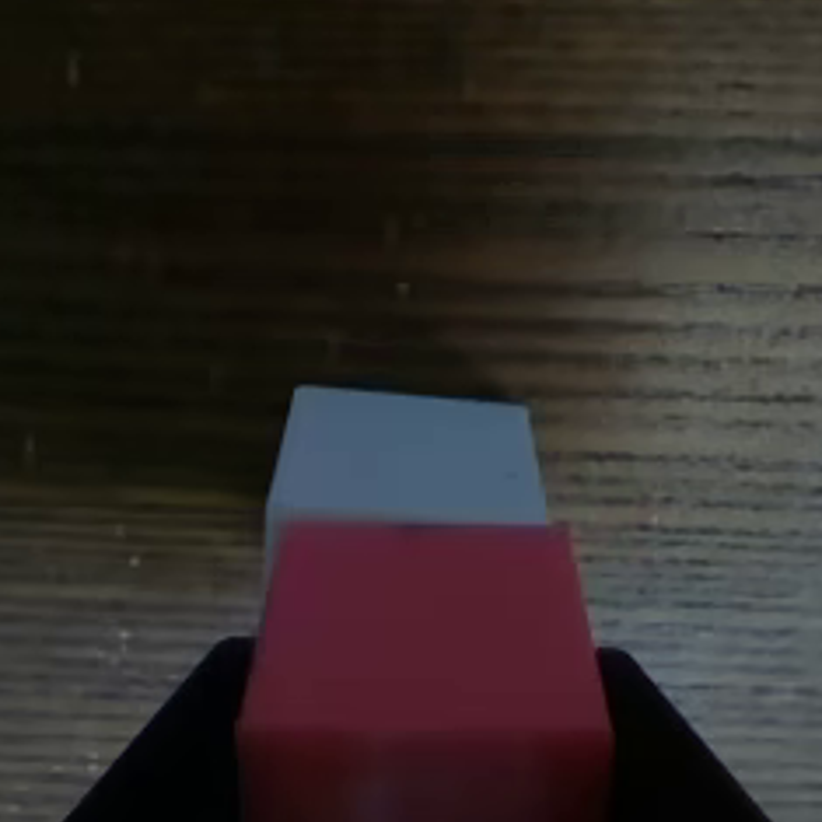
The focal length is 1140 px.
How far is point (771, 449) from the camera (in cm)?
12.8
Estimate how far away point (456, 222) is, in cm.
12.0
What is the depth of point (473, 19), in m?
0.113
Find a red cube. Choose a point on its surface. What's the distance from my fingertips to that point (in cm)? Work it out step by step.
Where the fingertips would meet: pixel (411, 720), depth ≈ 9.6 cm
Red cube: pixel (421, 715), depth ≈ 7.7 cm
Forward = object depth - fingertip depth = 7.7 - 9.6 = -1.9 cm
Right of the fingertips ≈ 0.1 cm
Down from the fingertips ≈ -0.8 cm
Distance = √(forward² + right² + down²) = √((-1.9)² + 0.1² + (-0.8)²) = 2.1 cm
